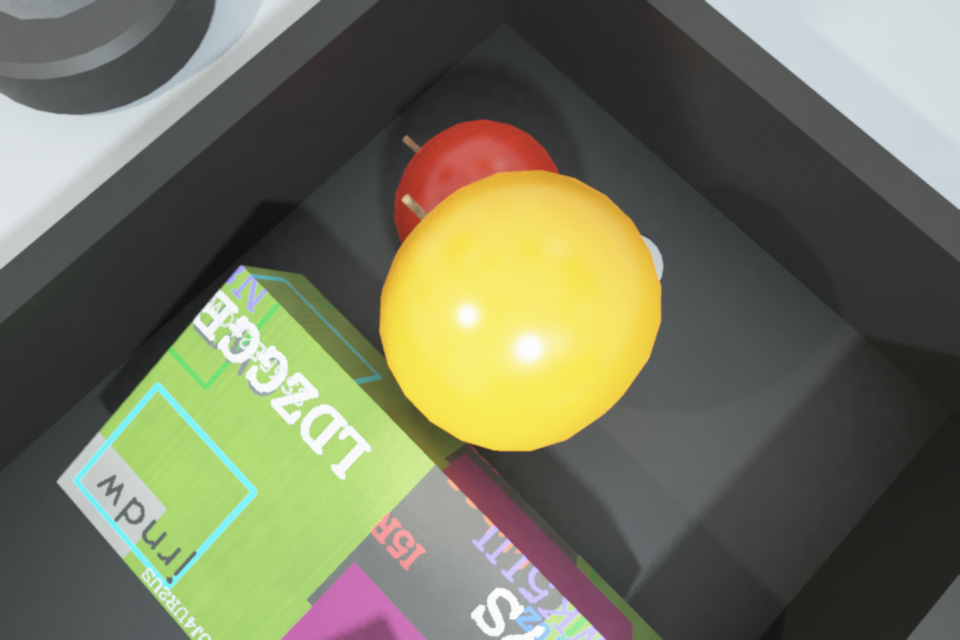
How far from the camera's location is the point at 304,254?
0.954ft

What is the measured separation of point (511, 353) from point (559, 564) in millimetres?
82

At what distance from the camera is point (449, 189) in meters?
0.234

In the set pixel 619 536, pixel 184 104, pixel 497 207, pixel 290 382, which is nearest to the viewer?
pixel 497 207

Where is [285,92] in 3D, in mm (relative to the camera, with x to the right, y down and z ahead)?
(-61, -71, 232)

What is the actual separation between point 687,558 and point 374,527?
12.0 cm

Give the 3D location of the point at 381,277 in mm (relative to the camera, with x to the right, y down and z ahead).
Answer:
(-38, -17, 289)

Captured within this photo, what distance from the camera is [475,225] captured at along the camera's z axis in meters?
0.176

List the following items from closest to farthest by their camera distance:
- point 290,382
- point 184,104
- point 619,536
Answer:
point 290,382 < point 619,536 < point 184,104

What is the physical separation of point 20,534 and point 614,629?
212 mm

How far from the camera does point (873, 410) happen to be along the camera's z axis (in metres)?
0.277

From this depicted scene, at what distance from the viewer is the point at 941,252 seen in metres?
0.218

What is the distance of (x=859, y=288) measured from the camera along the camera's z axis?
262 mm

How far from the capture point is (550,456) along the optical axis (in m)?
0.273

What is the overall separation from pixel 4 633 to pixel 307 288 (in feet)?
0.531

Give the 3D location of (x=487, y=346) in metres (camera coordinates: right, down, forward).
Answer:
(0.002, 0.006, 0.170)

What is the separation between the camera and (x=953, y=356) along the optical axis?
0.250 metres

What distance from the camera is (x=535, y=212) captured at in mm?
175

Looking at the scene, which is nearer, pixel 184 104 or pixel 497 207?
pixel 497 207

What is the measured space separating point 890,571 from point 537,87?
21.6 cm

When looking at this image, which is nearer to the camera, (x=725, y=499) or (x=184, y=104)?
(x=725, y=499)

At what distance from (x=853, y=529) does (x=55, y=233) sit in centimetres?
28.2
